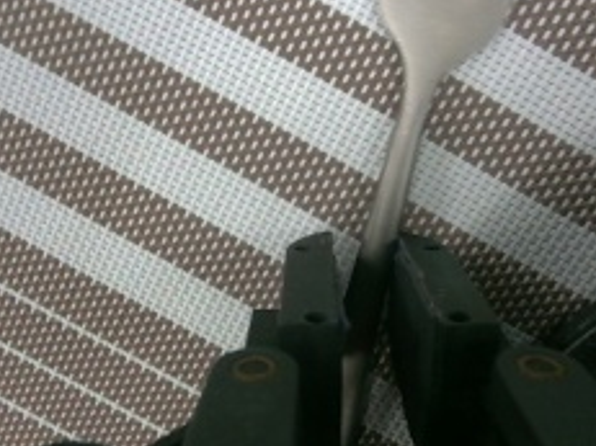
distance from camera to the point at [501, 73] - 10 centimetres
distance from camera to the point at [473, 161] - 10 centimetres
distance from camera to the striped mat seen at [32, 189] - 12 centimetres
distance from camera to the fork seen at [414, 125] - 9 centimetres
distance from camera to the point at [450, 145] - 10 centimetres
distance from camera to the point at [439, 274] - 8 centimetres
